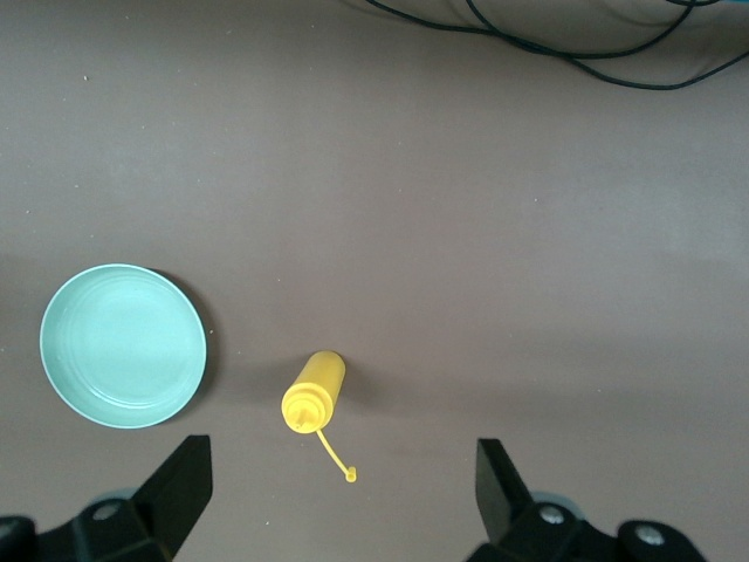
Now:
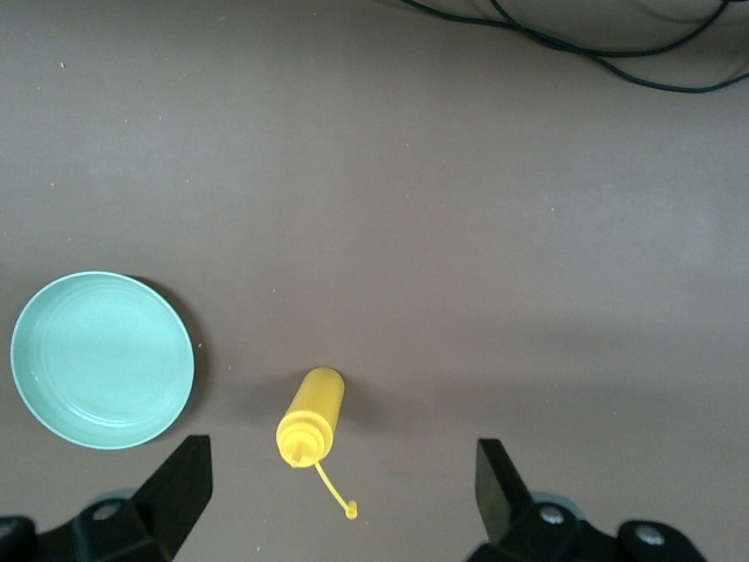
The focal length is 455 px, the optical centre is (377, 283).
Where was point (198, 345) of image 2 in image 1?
[209, 332]
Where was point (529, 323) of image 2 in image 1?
[516, 307]
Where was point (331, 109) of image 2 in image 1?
[329, 112]
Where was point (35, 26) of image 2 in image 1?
[62, 43]
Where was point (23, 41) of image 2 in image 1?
[51, 57]
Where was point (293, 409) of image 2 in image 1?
[297, 382]
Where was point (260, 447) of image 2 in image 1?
[268, 427]
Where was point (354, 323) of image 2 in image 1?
[353, 309]
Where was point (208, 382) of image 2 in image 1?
[219, 366]
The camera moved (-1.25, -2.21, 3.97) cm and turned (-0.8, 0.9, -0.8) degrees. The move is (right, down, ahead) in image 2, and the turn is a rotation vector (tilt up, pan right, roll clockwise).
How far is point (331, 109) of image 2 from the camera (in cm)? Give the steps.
Same point in image 1: (329, 112)
Lens distortion: small
With the camera's turn undone = (329, 112) rotated by (0.8, -0.9, 0.8) degrees = (324, 104)
Disparity in x = 324 - 331 = -7 px, too small to triangulate
Depth by eye ≈ 48.0 cm
